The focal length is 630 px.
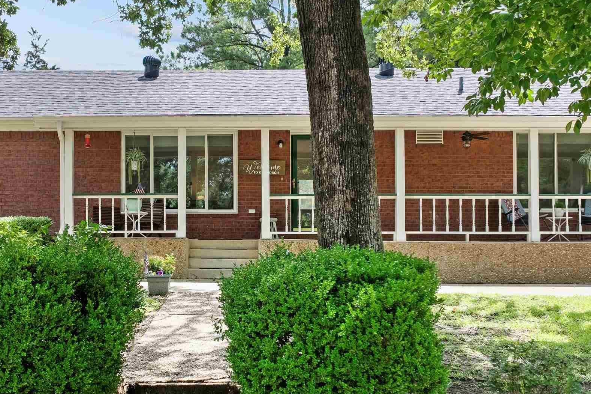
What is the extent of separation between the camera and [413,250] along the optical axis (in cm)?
1188

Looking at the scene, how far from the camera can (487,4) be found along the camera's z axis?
571cm

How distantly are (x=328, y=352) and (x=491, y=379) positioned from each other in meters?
1.27

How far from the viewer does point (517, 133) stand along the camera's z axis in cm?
1528

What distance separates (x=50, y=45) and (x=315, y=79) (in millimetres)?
30154

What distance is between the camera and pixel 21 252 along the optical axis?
2905 mm

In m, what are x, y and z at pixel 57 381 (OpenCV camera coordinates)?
(-1.07, 0.83, 2.69)

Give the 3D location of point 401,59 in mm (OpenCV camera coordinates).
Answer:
(1676, -2202, 10965)

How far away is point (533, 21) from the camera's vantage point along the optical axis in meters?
4.90

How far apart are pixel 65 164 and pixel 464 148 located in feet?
28.8

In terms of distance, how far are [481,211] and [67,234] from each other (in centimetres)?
1230

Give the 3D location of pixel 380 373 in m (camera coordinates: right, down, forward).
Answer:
(0.37, 0.79, 2.82)

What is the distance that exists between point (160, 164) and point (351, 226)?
36.6 ft

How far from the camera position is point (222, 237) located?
14.3 m

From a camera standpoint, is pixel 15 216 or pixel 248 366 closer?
pixel 248 366

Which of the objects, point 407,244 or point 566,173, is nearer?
point 407,244

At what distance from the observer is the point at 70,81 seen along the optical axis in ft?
51.7

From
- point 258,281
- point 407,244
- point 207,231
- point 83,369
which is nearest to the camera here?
point 83,369

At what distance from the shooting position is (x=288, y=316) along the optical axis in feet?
9.55

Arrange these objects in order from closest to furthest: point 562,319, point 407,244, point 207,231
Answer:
point 562,319
point 407,244
point 207,231

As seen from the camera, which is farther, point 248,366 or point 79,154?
point 79,154

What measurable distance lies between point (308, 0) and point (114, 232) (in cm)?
978

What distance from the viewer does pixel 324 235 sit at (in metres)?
4.20
